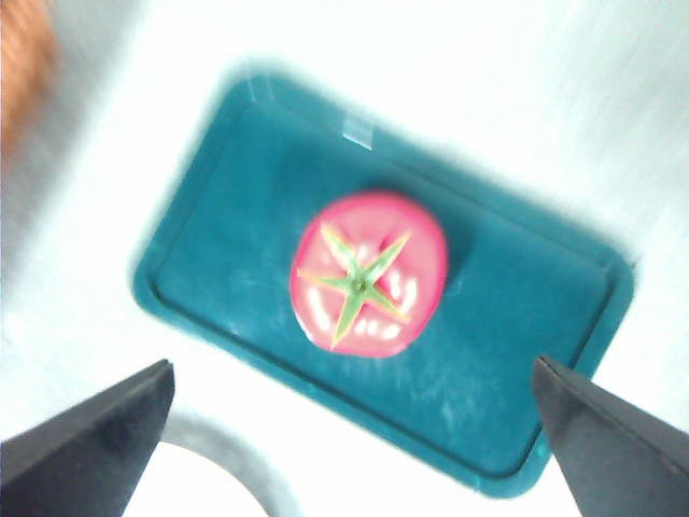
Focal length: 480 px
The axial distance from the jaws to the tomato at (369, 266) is 94 millimeters.
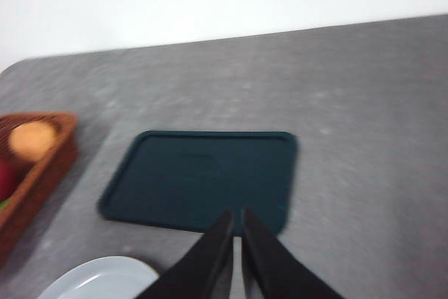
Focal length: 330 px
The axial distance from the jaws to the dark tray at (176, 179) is 318 millimeters.
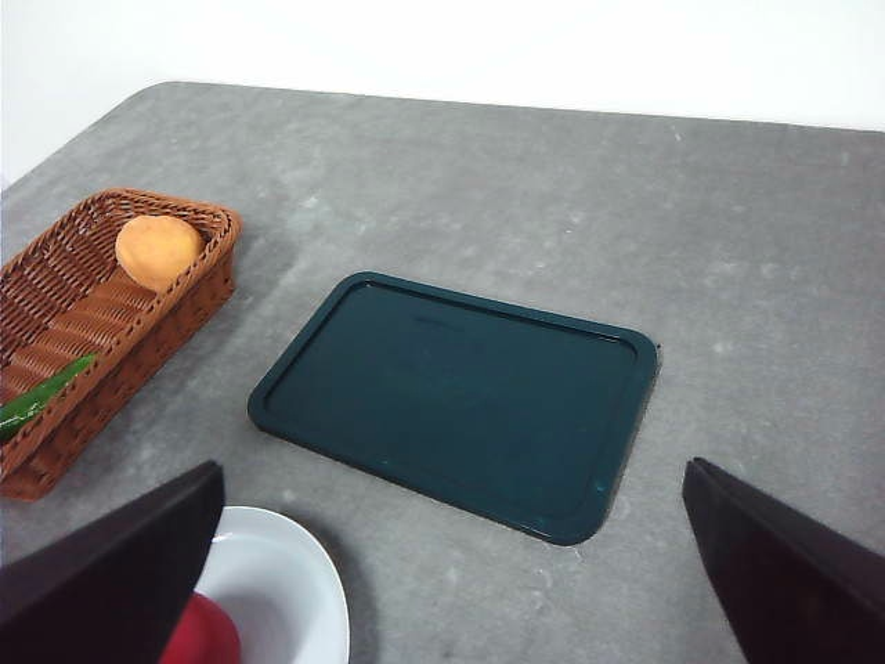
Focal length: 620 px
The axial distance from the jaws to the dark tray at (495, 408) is 271 millimeters.
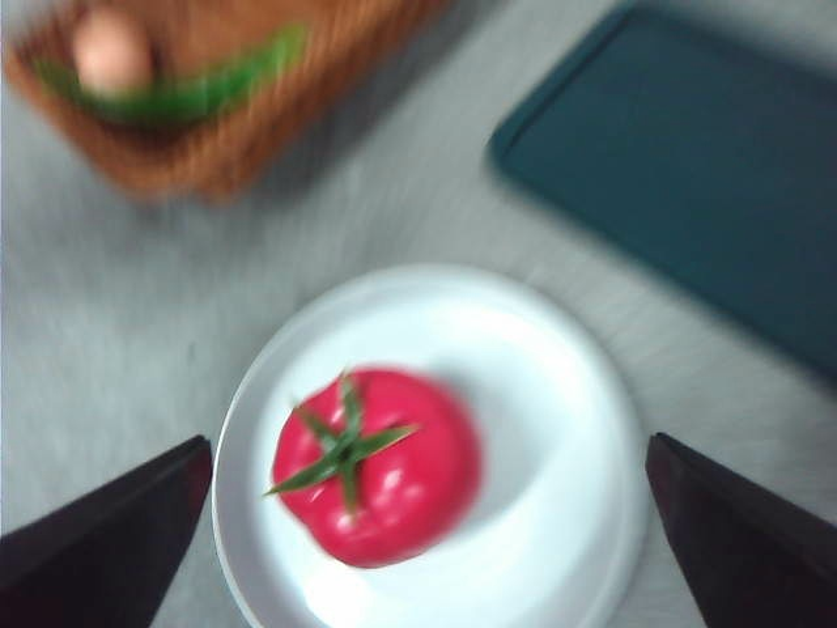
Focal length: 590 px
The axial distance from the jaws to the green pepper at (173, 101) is 249 millimeters.
